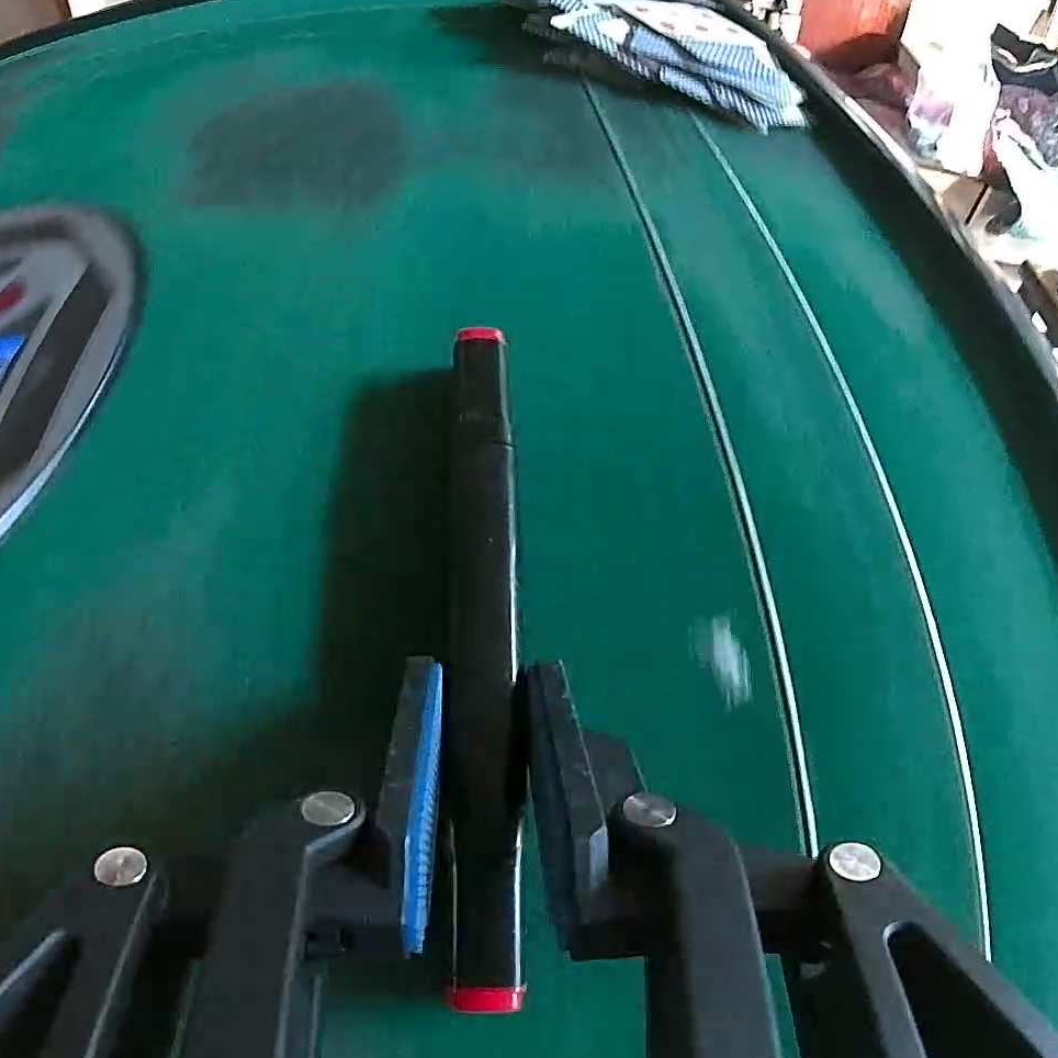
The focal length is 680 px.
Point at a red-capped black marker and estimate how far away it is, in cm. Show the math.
Location: (482, 731)
Endpoints: (445, 670), (516, 670)
Size in pixels = 516 - 445 = 71 px
True size ≈ 1.2 cm
Depth = focal length · true size / size in pixels = 680 · 1.2 / 71 = 11.5 cm
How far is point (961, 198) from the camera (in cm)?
116.0
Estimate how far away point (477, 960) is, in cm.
8.9
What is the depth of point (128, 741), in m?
0.123
